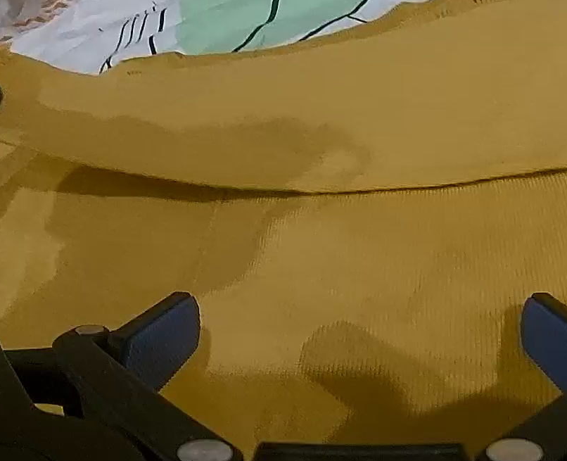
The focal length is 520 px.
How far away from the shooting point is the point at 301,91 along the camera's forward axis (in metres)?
0.266

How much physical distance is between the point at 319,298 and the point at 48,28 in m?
0.535

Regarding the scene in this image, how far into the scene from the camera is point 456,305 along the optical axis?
6.26 inches

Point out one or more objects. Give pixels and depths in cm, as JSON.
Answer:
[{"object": "mustard-yellow knitted garment", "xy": [428, 250], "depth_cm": 17.7}]

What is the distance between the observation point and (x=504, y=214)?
0.569 ft

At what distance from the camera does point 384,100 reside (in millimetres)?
234

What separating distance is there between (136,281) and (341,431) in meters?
0.121

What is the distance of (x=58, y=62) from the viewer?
1.557ft

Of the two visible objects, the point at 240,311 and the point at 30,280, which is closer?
the point at 240,311

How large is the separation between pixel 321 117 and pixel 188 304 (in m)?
0.142

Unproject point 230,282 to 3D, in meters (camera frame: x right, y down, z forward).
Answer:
(-0.021, 0.021, 0.207)

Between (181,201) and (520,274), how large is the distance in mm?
160

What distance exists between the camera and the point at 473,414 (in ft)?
0.442

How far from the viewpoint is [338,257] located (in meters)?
0.192

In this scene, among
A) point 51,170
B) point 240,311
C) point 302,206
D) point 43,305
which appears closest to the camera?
point 240,311

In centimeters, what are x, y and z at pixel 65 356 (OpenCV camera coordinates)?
(-3.8, 2.2, 8.3)

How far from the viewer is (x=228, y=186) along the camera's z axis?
0.779 ft

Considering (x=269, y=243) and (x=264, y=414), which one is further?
(x=269, y=243)
